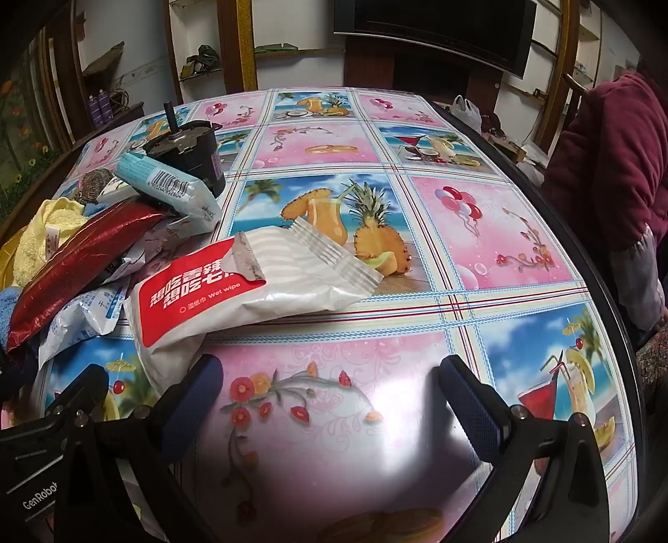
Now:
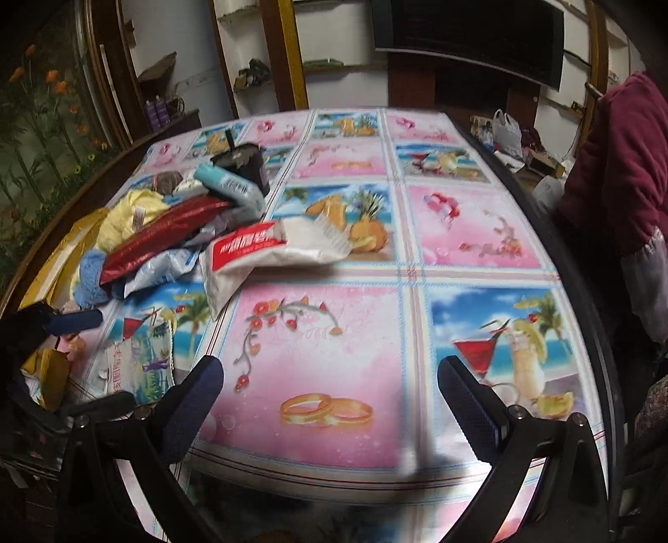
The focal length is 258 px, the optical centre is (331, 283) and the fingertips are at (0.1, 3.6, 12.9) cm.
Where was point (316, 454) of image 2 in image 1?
out of view
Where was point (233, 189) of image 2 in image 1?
[165, 190]
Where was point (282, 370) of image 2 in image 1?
[304, 489]
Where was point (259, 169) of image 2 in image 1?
[211, 156]
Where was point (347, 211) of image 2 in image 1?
[342, 213]
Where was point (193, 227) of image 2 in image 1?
[112, 254]
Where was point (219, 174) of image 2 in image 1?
[148, 168]
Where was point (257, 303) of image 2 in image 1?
[234, 380]
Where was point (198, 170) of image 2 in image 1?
[120, 163]
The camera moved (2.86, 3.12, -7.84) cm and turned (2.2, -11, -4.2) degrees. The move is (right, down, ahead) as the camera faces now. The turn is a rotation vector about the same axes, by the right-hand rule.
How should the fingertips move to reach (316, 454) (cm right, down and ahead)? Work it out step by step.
In image 1: out of view, so can't triangulate
Estimated depth ≈ 11.9 cm
Right of the camera ≈ -0.8 cm
Down from the camera ≈ 9.4 cm
Offset = (right, down, depth) - fingertips = (-0.8, 9.4, 11.9) - (0.1, 3.6, 12.9) = (-0.9, 5.8, -1.0) cm
Between the fingers? no
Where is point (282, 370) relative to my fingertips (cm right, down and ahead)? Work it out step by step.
In image 1: (304, 489)
Lens distortion: too large to triangulate
Estimated depth ≈ 15.5 cm
Right of the camera ≈ -3.1 cm
Down from the camera ≈ 5.6 cm
Offset = (right, down, depth) - fingertips = (-3.1, 5.6, 15.5) - (0.1, 3.6, 12.9) = (-3.2, 2.0, 2.6) cm
Between the fingers? no
